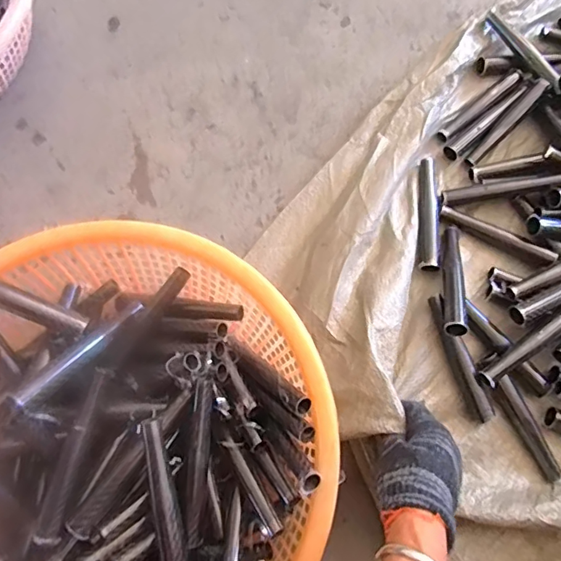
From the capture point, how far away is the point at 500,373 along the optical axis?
525mm

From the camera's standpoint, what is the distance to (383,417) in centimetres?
47.1

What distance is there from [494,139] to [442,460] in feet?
1.368

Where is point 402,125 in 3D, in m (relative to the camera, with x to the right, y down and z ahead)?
(0.156, -0.199, 0.606)

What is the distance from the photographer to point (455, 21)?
67.6cm

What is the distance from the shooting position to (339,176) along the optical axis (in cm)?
60.8

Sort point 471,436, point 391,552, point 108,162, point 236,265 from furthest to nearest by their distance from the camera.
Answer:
point 108,162 → point 471,436 → point 236,265 → point 391,552

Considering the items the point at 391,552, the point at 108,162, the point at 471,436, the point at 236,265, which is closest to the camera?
the point at 391,552

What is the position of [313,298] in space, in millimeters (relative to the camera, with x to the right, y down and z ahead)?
(37, 19, 546)

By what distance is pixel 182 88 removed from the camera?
643mm

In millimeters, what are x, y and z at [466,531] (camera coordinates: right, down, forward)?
(199, 265, 525)

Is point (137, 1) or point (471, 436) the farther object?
point (137, 1)

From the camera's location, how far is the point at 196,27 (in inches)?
26.31

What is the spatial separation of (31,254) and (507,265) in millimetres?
526

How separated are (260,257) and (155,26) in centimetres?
36.6

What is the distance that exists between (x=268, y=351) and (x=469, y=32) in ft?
1.664

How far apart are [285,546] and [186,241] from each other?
0.290 metres

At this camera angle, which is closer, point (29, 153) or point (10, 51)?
point (10, 51)

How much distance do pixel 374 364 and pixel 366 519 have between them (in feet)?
0.564

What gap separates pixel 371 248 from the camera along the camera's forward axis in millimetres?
573

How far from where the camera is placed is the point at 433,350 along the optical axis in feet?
1.785

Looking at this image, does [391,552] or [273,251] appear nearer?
[391,552]

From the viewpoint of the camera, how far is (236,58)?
25.88 inches
